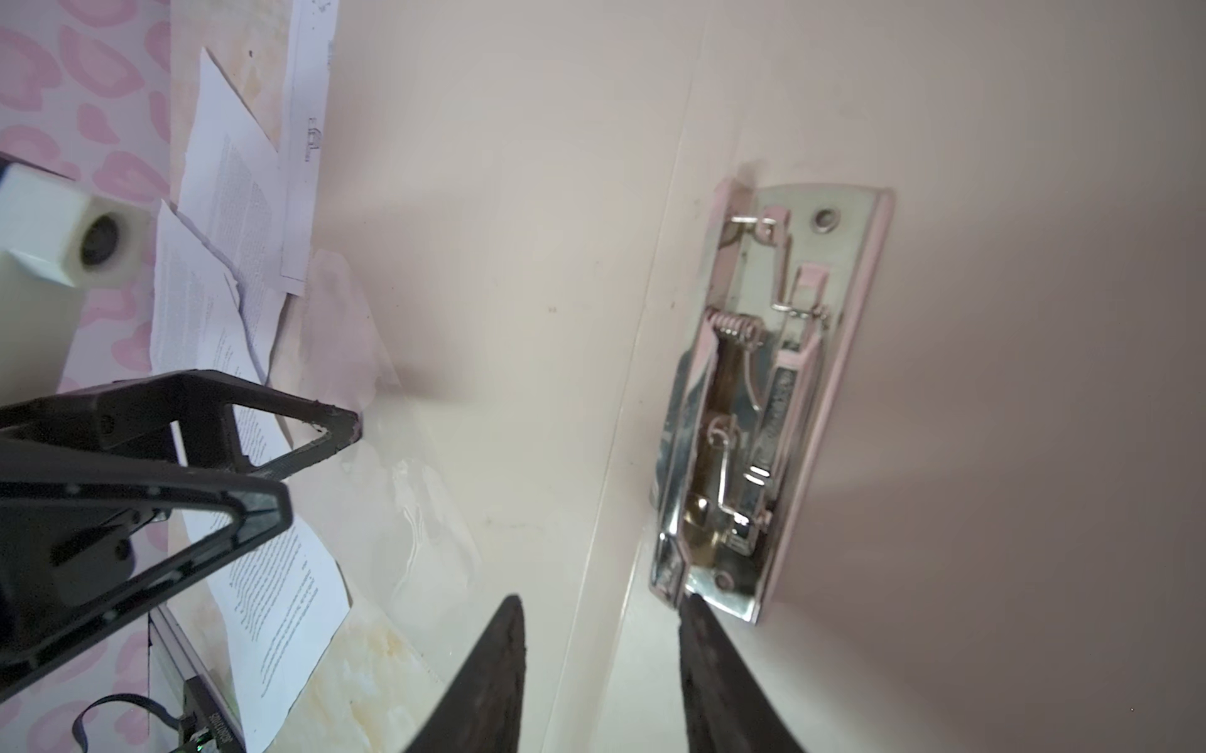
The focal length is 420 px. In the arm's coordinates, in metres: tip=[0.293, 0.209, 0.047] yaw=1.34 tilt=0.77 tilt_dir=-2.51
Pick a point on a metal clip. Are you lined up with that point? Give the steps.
Metal clip: at (751, 418)
Where the gripper would land if it went straight down: (667, 564)
Error right in the picture ~ 0.024 m
Error up in the picture ~ 0.041 m
Picture right, in the arm's axes = (cos(yaw), sin(yaw)) = (cos(1.34), sin(1.34)) = (0.229, 0.973)
Picture up, in the arm's axes = (-sin(yaw), cos(yaw)) = (-0.973, 0.229)
Move = error right * picture right + error up * picture up = 0.024 * (0.229, 0.973) + 0.041 * (-0.973, 0.229) = (-0.034, 0.033) m
New position = tip + move = (0.293, 0.209) + (-0.034, 0.033) = (0.259, 0.242) m
Length of the move = sqrt((-0.034)**2 + 0.033**2) = 0.047 m
Lined up (within 0.02 m)? 0.047 >= 0.02, so no
